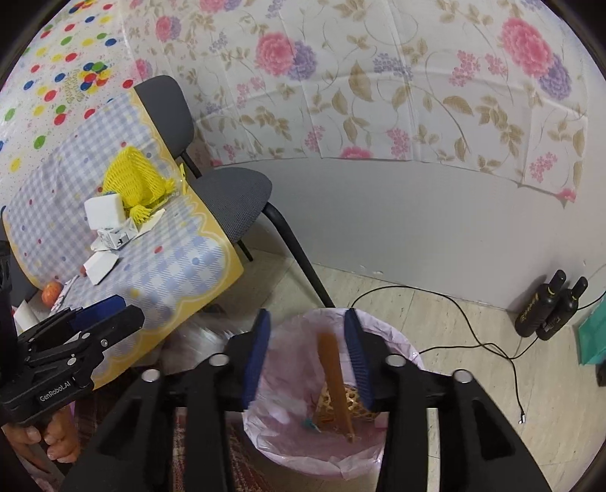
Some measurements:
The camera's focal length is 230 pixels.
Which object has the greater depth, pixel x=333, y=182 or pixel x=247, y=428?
pixel x=333, y=182

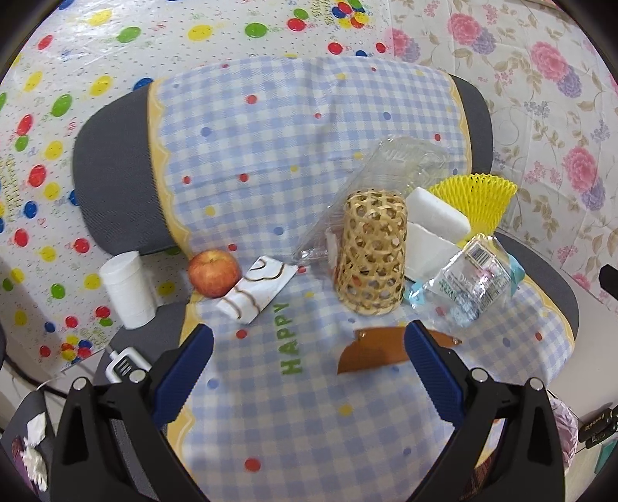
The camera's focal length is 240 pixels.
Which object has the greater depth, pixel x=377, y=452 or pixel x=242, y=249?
pixel x=242, y=249

